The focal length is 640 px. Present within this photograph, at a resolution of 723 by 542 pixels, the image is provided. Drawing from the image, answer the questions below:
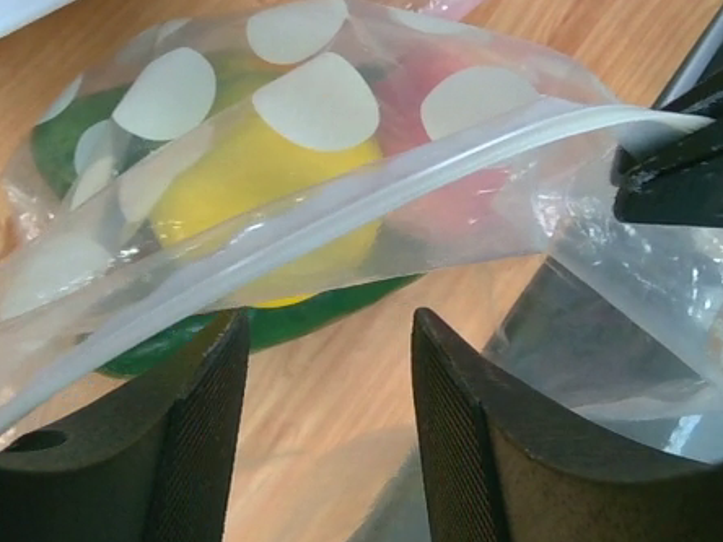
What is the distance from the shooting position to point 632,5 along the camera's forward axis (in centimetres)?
36.9

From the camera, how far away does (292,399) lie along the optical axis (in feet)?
0.96

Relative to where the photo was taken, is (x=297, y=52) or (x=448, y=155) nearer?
(x=448, y=155)

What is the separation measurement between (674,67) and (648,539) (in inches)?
15.61

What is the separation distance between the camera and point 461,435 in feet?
0.32

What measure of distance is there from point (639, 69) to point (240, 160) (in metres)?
0.31

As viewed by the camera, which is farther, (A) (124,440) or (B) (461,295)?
(B) (461,295)

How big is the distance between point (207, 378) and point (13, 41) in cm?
21.8

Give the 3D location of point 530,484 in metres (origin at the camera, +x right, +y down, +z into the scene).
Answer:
(0.017, 0.022, 0.066)

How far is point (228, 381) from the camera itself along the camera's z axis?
0.12 meters

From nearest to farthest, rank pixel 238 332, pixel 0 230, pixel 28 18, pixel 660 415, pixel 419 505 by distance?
1. pixel 238 332
2. pixel 28 18
3. pixel 0 230
4. pixel 419 505
5. pixel 660 415

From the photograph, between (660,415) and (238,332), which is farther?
(660,415)

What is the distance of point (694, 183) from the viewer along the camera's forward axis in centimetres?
8.9

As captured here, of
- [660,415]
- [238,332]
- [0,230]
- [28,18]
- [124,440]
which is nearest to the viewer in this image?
[124,440]

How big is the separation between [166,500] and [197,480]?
1.9cm

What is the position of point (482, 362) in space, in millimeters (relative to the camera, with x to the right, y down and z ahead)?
(21, 16, 114)

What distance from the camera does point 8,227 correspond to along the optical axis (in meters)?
0.25

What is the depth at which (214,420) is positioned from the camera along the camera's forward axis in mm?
110

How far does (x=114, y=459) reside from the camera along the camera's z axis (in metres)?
0.06

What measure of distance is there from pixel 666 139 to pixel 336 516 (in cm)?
25.3

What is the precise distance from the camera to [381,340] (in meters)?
0.31

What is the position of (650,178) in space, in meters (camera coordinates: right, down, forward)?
(0.043, -0.014, 0.095)

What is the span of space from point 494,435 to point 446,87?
0.09 meters
